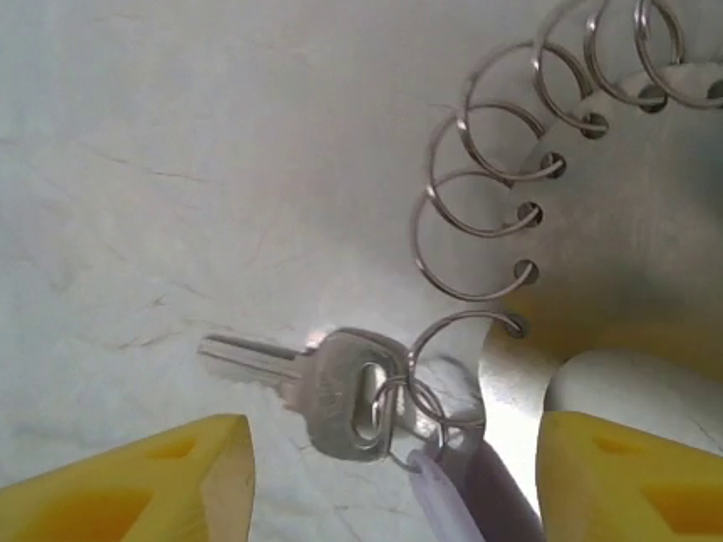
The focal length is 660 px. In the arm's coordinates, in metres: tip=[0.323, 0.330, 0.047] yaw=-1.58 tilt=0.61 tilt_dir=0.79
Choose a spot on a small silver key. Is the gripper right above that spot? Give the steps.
Small silver key: at (341, 388)
Where the gripper would land: (472, 379)
Offset right in the picture ≈ -0.029 m
Offset up in the picture ≈ -0.006 m
Picture right, in the arm's axes = (cos(yaw), sin(yaw)) = (cos(-1.58), sin(-1.58)) = (-0.009, -1.000)
Picture up, in the arm's axes = (-sin(yaw), cos(yaw)) = (1.000, -0.009)
Move = offset right × picture right + offset up × picture up = -0.029 × (-0.009, -1.000) + (-0.006) × (1.000, -0.009) = (-0.006, 0.029) m
New position = tip + move = (0.323, 0.330) + (-0.006, 0.029) = (0.317, 0.359) m
Length of the move = √((-0.006)² + 0.029²) = 0.030 m
Lined up (within 0.02 m)? 0.030 ≥ 0.02, so no
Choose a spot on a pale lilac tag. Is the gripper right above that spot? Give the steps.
Pale lilac tag: at (457, 517)
Where the gripper would land: (472, 379)
Offset right in the picture ≈ -0.002 m
Offset up in the picture ≈ -0.026 m
Picture right, in the arm's axes = (cos(yaw), sin(yaw)) = (cos(-1.58), sin(-1.58)) = (-0.009, -1.000)
Picture up, in the arm's axes = (-sin(yaw), cos(yaw)) = (1.000, -0.009)
Move = offset right × picture right + offset up × picture up = -0.002 × (-0.009, -1.000) + (-0.026) × (1.000, -0.009) = (-0.026, 0.002) m
New position = tip + move = (0.323, 0.330) + (-0.026, 0.002) = (0.297, 0.332) m
Length of the move = √((-0.026)² + 0.002²) = 0.026 m
Lined up (within 0.02 m)? 0.026 ≥ 0.02, so no
